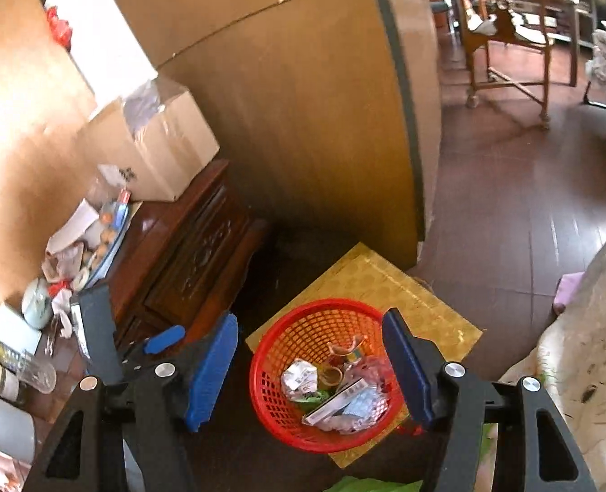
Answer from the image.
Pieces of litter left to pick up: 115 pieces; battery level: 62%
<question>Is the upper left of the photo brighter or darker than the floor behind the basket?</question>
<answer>Brighter</answer>
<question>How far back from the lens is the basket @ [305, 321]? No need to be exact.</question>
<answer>The depth is 16 inches.</answer>
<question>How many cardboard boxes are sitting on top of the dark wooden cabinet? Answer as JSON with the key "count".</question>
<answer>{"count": 1}</answer>
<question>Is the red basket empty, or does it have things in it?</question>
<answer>It has things in it</answer>
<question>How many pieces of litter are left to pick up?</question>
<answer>115 pieces</answer>
